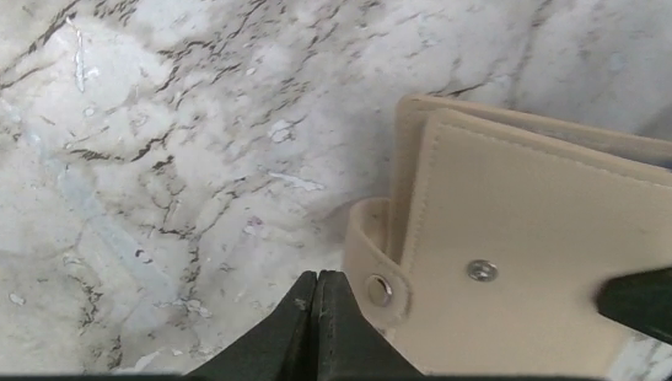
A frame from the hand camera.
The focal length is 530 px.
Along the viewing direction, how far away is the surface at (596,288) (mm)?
About 151 millimetres.
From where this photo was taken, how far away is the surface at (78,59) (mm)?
About 155 millimetres.
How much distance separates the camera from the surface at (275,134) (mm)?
About 176 millimetres.
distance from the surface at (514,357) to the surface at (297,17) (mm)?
About 129 millimetres.
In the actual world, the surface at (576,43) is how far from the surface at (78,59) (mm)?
About 168 millimetres.
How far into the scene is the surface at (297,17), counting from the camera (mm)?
About 168 millimetres.
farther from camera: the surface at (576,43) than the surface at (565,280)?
Yes.
